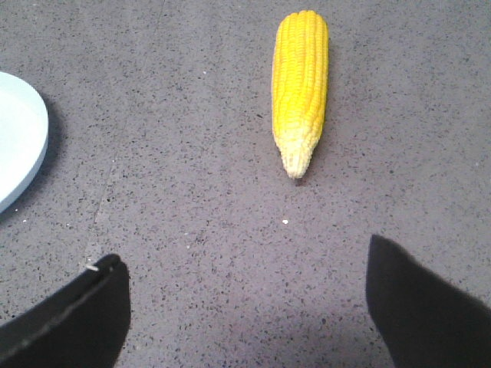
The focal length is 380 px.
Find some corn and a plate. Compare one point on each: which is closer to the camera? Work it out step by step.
Corn: pixel (299, 86), depth ≈ 31.2 cm
Plate: pixel (23, 107), depth ≈ 34.6 cm
Compare the depths: 31.2 < 34.6
Closer: corn
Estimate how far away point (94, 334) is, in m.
0.092
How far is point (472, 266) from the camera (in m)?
0.271
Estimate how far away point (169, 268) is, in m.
0.271
